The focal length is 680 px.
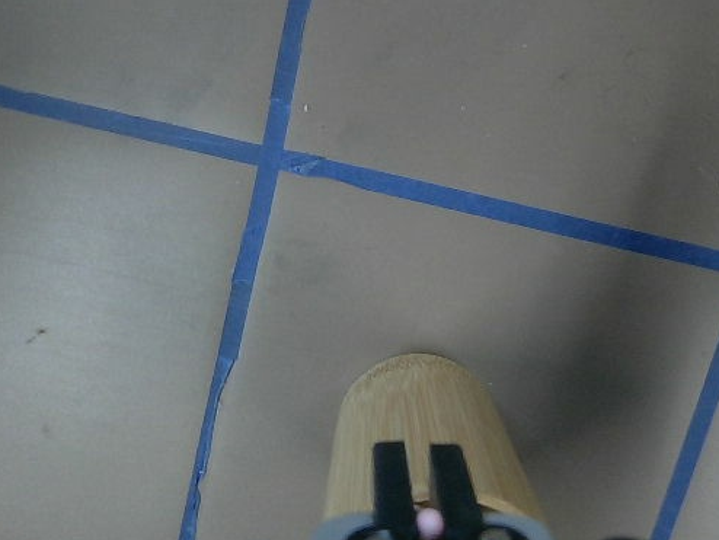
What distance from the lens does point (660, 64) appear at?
30.4cm

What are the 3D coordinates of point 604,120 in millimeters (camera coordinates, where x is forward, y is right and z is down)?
(310, 114, -70)

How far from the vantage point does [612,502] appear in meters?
0.353

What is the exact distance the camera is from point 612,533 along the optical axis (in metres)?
0.356

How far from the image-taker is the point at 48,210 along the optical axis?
1.071 feet

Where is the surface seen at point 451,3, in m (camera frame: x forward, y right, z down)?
(0.300, 0.042, -0.120)

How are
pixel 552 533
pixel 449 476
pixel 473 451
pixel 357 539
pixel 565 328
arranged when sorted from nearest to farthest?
pixel 357 539
pixel 449 476
pixel 473 451
pixel 565 328
pixel 552 533

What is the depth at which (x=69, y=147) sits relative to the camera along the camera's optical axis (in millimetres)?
319

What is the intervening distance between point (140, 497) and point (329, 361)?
0.124 metres

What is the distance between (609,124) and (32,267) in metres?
0.284

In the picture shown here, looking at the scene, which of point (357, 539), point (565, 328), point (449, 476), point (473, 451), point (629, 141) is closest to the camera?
point (357, 539)

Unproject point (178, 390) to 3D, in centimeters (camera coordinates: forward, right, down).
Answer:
(34.5, -9.1, 6.1)

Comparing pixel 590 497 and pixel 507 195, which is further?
pixel 590 497

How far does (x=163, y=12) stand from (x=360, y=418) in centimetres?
20.2

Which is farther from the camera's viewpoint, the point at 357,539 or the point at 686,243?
the point at 686,243

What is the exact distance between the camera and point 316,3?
0.991 feet

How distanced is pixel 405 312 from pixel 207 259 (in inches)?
3.93

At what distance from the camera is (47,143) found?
0.319 m

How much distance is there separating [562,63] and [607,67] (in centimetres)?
2.1

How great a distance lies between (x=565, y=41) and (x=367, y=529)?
10.00 inches

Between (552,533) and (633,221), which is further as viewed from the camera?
(552,533)

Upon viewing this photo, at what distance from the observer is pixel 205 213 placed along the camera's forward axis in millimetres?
325

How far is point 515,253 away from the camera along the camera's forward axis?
32.5 cm
